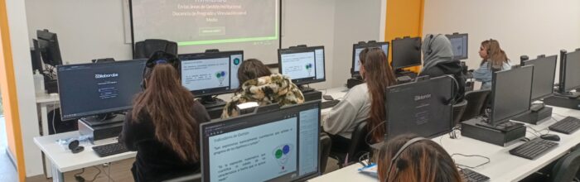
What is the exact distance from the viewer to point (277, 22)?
20.7 feet

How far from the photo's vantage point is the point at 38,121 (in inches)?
152

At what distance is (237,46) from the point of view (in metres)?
5.97

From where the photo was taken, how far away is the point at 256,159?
1655 millimetres

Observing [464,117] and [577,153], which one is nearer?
[577,153]

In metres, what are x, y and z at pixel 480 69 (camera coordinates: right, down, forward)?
(2.21, -0.25, 5.33)

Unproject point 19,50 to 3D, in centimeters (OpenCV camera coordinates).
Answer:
(-214, -32, 365)

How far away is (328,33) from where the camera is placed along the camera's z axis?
276 inches

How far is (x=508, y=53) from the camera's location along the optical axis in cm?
626

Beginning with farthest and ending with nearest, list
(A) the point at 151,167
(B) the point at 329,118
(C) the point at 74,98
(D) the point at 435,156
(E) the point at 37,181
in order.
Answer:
(E) the point at 37,181
(B) the point at 329,118
(C) the point at 74,98
(A) the point at 151,167
(D) the point at 435,156

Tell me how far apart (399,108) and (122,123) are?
169 centimetres

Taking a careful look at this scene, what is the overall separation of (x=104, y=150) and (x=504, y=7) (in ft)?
18.2

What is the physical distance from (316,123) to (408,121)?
66 centimetres

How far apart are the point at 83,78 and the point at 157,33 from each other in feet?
8.40

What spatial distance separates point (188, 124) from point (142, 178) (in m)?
0.40

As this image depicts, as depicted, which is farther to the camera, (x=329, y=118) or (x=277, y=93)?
(x=329, y=118)

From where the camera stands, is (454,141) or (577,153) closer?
(577,153)

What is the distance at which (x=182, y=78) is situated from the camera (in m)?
3.35

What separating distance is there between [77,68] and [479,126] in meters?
2.40

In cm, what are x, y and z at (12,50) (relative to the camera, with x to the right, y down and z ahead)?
(-218, -32, 362)

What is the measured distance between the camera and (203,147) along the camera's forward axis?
1.49 m

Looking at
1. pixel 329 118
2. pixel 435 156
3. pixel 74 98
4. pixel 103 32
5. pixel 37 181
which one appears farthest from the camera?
pixel 103 32

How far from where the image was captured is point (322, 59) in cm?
440
